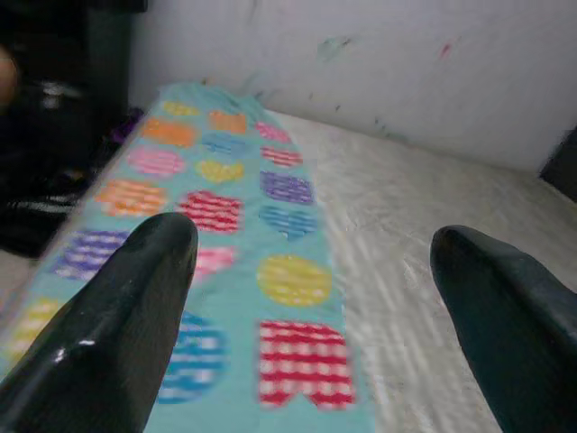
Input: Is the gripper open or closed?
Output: Open
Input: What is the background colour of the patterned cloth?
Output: Light turquoise blue
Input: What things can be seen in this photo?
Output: Two dark gripper fingers, a cloth with colourful patches, a pale surface under it, a marked whitish wall and some dark items at the left.
Input: How far away does pixel x=102, y=212 sit from the point where this was shot? In millimetres, please. Use a full sentence.
Output: Along the camera's viewing axis, pixel x=102, y=212 is 660 mm out.
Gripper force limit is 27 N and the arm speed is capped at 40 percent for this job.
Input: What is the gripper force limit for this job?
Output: The gripper force limit is 27 N.
